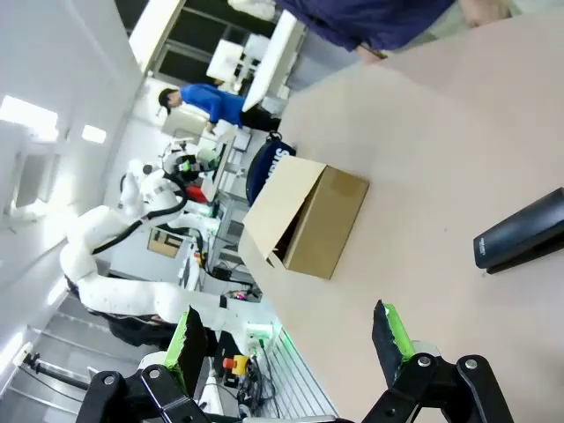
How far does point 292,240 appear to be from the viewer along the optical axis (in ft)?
1.72

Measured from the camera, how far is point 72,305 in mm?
3741

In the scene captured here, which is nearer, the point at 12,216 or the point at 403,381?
the point at 403,381

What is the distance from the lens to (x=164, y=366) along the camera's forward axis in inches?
3.95

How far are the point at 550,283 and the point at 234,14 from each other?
272.78 inches

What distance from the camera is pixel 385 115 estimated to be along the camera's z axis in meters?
0.53

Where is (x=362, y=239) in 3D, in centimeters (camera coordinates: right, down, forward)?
(12.7, 3.2, 49.7)

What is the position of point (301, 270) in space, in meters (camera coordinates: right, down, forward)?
(0.032, 0.086, 0.524)

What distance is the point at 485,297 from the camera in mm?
269

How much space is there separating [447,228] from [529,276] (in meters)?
0.13

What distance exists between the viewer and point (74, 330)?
3.38 meters

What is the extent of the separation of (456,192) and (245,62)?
4.73 meters

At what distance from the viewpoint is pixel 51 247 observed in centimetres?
327.5

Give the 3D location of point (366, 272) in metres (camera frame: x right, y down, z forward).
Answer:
(0.126, 0.080, 0.466)

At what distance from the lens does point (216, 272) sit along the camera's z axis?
245.6 centimetres

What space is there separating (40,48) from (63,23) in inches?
13.34

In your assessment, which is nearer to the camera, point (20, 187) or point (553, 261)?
point (553, 261)

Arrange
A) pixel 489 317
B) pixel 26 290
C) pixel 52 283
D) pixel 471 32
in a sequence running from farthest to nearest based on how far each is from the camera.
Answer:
pixel 52 283 → pixel 26 290 → pixel 471 32 → pixel 489 317

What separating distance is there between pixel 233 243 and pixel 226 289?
0.52 m

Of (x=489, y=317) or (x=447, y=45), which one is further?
(x=447, y=45)

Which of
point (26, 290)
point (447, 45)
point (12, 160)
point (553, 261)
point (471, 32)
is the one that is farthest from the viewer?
point (26, 290)

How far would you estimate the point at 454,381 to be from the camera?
8.5 cm

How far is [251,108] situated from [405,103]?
5.254 ft
